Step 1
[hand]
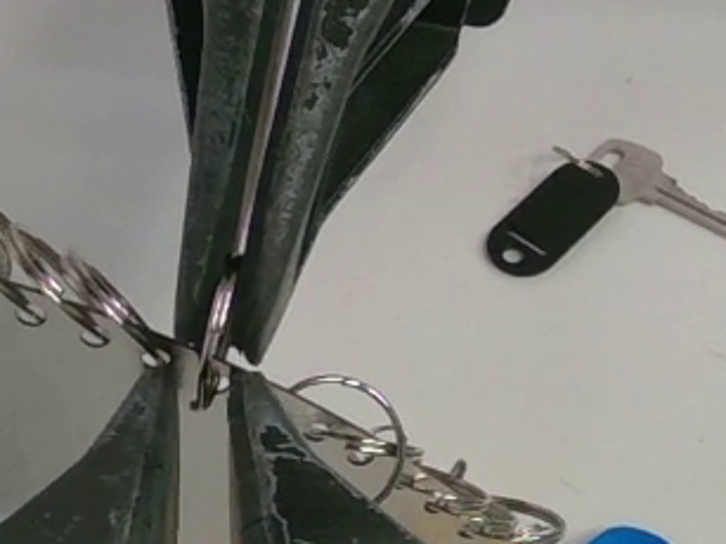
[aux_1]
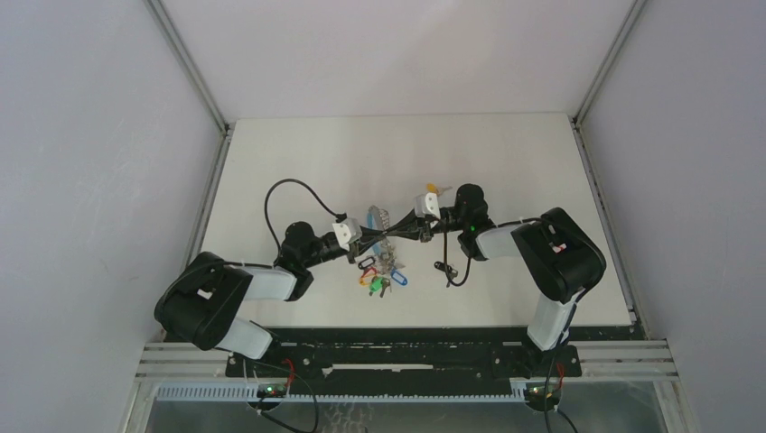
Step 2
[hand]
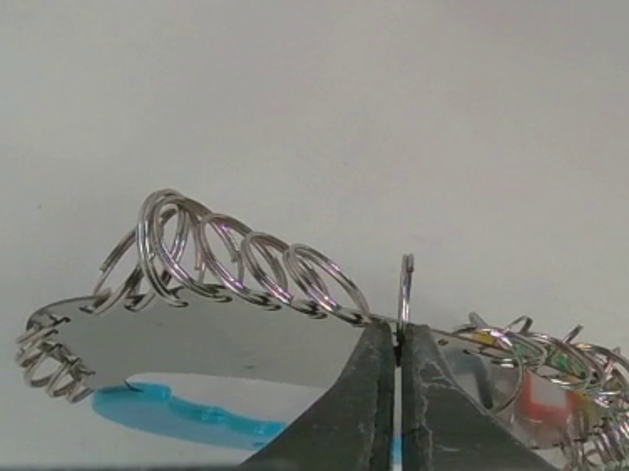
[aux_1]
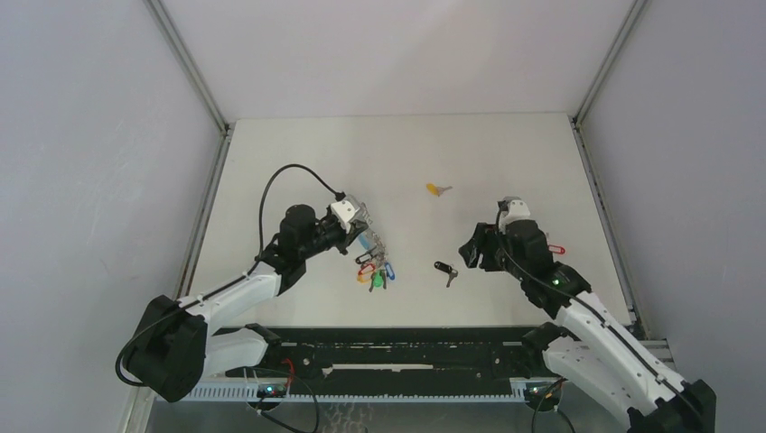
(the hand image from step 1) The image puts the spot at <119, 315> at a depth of 15 cm.
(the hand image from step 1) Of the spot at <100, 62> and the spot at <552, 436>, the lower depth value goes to the spot at <552, 436>.
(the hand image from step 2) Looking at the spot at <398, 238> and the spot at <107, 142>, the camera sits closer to the spot at <398, 238>.
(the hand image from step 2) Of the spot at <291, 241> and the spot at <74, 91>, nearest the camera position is the spot at <291, 241>.
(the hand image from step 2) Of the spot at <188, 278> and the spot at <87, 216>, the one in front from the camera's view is the spot at <188, 278>.
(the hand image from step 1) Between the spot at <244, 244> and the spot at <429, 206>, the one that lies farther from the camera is the spot at <429, 206>.
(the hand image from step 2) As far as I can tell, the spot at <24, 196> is 34 cm from the camera.
